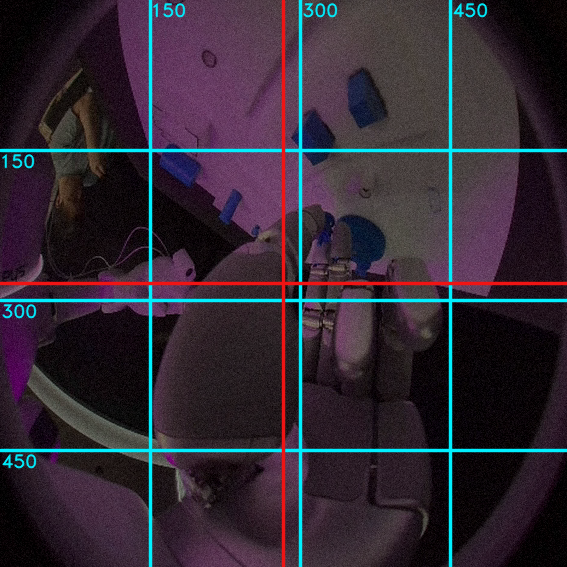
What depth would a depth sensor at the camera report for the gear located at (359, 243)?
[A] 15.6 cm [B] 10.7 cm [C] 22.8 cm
[A]
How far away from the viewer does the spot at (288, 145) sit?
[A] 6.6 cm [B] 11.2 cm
[B]
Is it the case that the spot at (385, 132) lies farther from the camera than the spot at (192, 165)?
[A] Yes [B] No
[B]
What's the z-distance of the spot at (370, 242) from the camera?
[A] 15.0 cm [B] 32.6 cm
[A]
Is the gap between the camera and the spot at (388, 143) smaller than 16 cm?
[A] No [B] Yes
[B]
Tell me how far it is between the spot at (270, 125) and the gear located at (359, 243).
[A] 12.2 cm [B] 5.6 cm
[A]
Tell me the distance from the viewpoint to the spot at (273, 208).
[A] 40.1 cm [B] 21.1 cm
[B]
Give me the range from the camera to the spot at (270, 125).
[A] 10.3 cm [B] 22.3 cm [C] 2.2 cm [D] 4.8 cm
[A]
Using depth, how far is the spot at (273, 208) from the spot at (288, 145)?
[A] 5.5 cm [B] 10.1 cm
[B]
